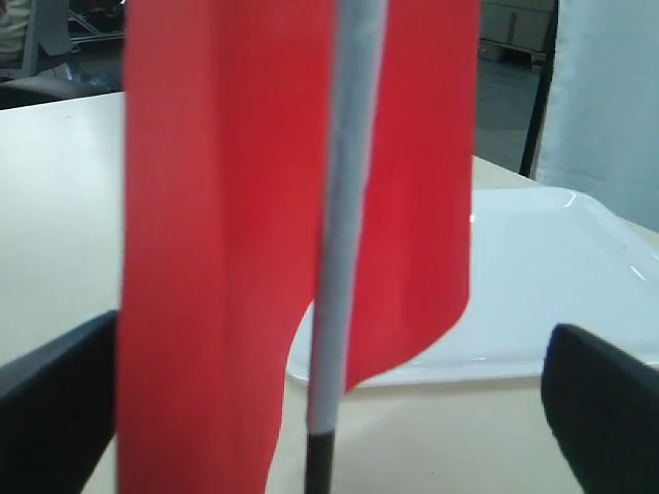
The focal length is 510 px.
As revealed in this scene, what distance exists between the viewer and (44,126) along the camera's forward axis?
63.7cm

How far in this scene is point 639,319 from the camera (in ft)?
1.039

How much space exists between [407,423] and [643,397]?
0.191 meters

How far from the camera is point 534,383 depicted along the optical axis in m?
0.101

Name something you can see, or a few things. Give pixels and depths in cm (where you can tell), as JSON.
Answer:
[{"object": "red flag", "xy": [206, 206]}, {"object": "tray", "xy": [556, 278], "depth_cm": 35.8}]

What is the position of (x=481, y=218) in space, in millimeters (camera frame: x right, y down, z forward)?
(130, -7, 432)

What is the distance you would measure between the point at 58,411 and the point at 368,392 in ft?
0.696

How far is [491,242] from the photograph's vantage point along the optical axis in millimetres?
400

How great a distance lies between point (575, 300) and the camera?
33.6 cm

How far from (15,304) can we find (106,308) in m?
0.061

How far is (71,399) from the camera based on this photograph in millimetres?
80

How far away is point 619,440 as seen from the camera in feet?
0.246

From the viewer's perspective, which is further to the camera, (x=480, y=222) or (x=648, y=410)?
(x=480, y=222)

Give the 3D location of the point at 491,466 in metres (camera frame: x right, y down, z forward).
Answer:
(0.075, 0.110, 0.235)

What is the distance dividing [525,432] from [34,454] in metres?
0.089

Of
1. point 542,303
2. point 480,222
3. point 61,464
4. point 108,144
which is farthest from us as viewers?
point 108,144

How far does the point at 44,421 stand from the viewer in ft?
0.240

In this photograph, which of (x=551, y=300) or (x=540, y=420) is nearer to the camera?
(x=540, y=420)
